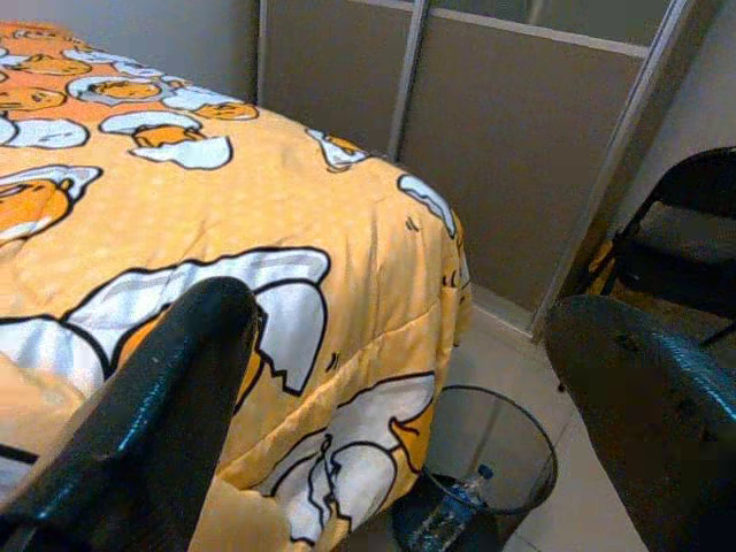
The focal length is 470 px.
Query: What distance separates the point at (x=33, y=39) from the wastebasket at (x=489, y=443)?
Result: roughly 131.5 cm
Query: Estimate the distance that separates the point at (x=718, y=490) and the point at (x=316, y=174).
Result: roughly 59.8 cm
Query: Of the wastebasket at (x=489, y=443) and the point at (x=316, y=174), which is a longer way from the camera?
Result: the wastebasket at (x=489, y=443)
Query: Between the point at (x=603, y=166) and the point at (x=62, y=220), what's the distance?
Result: roughly 112.6 cm
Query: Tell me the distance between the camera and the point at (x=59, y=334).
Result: roughly 34.0 cm
